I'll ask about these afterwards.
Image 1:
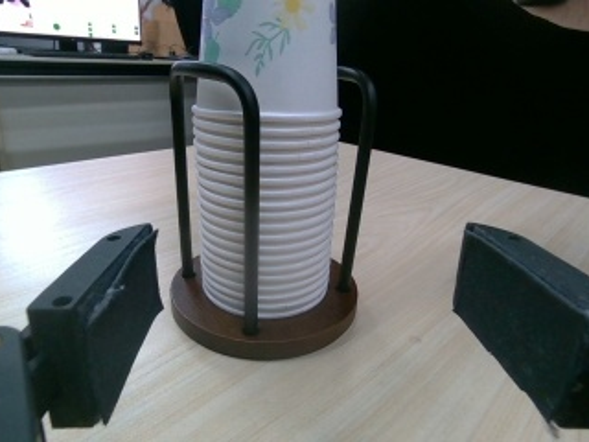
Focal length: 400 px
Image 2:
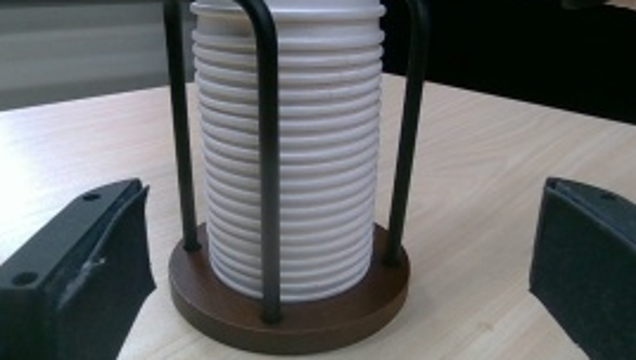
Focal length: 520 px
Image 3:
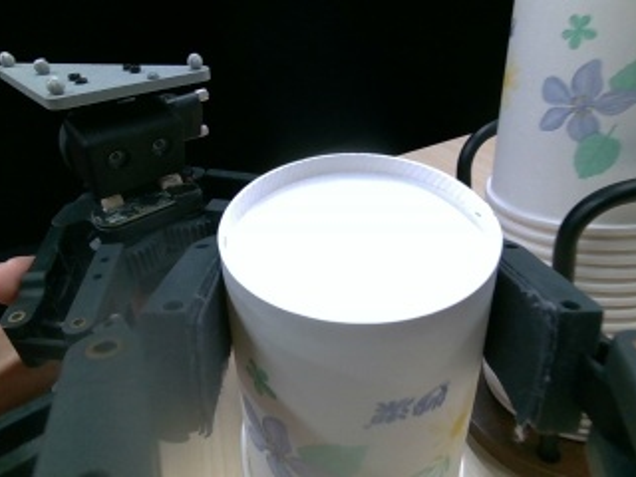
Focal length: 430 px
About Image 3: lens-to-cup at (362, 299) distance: 7.0 centimetres
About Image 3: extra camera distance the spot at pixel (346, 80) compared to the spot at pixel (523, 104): 86.2 centimetres
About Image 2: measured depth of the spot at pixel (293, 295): 20.0 centimetres
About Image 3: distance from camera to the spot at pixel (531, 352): 7.6 centimetres
